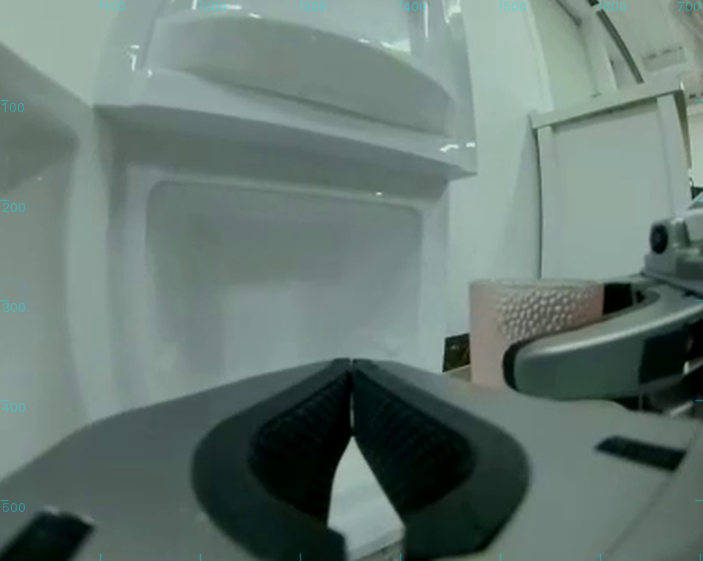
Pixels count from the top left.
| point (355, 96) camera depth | 14.4 centimeters |
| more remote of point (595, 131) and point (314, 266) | point (595, 131) |
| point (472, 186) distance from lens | 63.7 centimeters |
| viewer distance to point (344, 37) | 11.3 centimeters |
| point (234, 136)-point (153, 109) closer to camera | point (153, 109) |
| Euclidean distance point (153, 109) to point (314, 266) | 28.1 centimeters |
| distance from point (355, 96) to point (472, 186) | 59.4 centimeters |
